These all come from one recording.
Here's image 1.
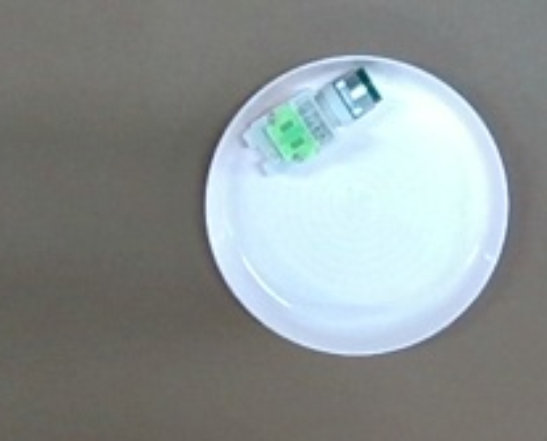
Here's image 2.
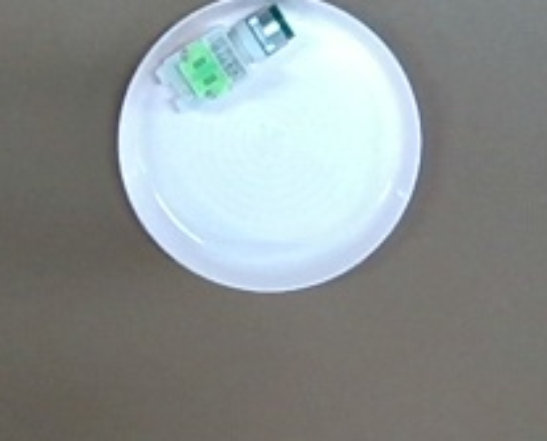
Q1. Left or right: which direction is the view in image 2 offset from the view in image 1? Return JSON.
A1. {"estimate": "right"}

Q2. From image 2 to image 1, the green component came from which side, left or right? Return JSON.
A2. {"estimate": "left"}

